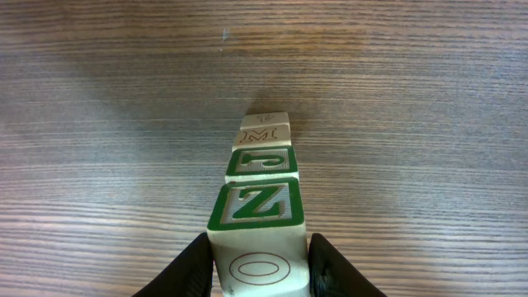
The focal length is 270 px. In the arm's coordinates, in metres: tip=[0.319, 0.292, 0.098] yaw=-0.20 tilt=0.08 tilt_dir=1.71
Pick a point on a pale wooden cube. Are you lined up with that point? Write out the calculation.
Pale wooden cube: pixel (256, 226)
Going straight down, the gripper lands at: (260, 246)
Offset right in the picture ≈ -0.001 m
Offset up in the picture ≈ 0.016 m
Picture right, in the arm's axes = (cos(yaw), sin(yaw)) = (cos(-0.20), sin(-0.20)) = (0.980, -0.199)
Picture up, in the arm's axes = (-sin(yaw), cos(yaw)) = (0.199, 0.980)
Move = offset right × picture right + offset up × picture up = -0.001 × (0.980, -0.199) + 0.016 × (0.199, 0.980) = (0.002, 0.016) m
Goal = tip + move = (0.319, 0.292) + (0.002, 0.016) = (0.321, 0.308) m
Length of the move = √(0.002² + 0.016²) = 0.016 m
Lined up (within 0.02 m)? 0.016 < 0.02, so yes
